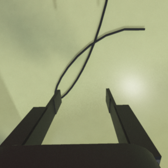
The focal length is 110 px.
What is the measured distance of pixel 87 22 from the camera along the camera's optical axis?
20.6 centimetres

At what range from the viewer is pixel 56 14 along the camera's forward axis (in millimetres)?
203

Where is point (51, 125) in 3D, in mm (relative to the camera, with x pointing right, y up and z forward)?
(-79, -102, 285)

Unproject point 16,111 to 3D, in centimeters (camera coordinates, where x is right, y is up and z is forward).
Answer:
(-15.7, -6.5, 27.3)

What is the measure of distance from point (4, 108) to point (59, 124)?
132 millimetres

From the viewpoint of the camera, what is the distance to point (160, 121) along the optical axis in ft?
0.904

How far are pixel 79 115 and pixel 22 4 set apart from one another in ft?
0.798

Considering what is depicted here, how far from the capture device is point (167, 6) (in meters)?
0.194

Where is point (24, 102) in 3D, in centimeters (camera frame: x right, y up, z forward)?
(-13.6, -4.2, 26.5)

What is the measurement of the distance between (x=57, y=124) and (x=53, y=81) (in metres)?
0.112

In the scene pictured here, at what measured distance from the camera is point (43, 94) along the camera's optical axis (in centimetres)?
25.7

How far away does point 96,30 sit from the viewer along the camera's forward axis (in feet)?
0.689

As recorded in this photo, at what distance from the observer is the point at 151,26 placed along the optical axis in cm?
20.5

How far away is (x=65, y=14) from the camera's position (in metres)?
0.202

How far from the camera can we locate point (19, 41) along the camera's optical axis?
220 millimetres
